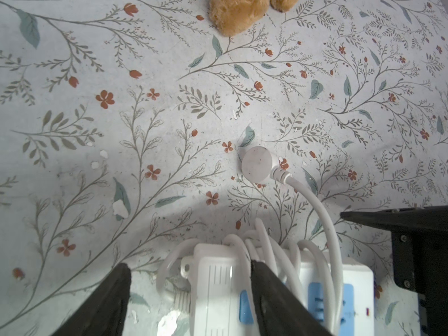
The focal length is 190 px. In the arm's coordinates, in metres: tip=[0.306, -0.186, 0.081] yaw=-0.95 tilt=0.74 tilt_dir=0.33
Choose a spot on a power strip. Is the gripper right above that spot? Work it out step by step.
Power strip: at (219, 290)
Where the gripper would land: (175, 248)
Gap right in the image ≈ 0.026 m
Gap up in the image ≈ -0.021 m
Image right, in the arm's axes = (cos(yaw), sin(yaw)) = (cos(-0.95), sin(-0.95)) = (0.582, -0.813)
Image up, in the arm's axes = (-sin(yaw), cos(yaw)) = (0.813, 0.582)
Move = gap right × image right + gap up × image up = 0.026 × (0.582, -0.813) + (-0.021) × (0.813, 0.582) = (-0.002, -0.033) m
Goal = tip + move = (0.306, -0.186) + (-0.002, -0.033) = (0.304, -0.219) m
Distance to move = √((-0.002)² + (-0.033)²) = 0.033 m
Lined up (within 0.02 m)? 0.033 ≥ 0.02, so no
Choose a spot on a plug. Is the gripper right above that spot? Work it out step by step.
Plug: at (256, 166)
Where the gripper would land: (175, 248)
Gap right in the image ≈ 0.080 m
Gap up in the image ≈ 0.068 m
Image right, in the arm's axes = (cos(yaw), sin(yaw)) = (cos(-0.95), sin(-0.95)) = (0.582, -0.813)
Image up, in the arm's axes = (-sin(yaw), cos(yaw)) = (0.813, 0.582)
Move = gap right × image right + gap up × image up = 0.080 × (0.582, -0.813) + 0.068 × (0.813, 0.582) = (0.102, -0.025) m
Goal = tip + move = (0.306, -0.186) + (0.102, -0.025) = (0.408, -0.211) m
Distance to move = √(0.102² + (-0.025)²) = 0.105 m
Lined up (within 0.02 m)? 0.105 ≥ 0.02, so no
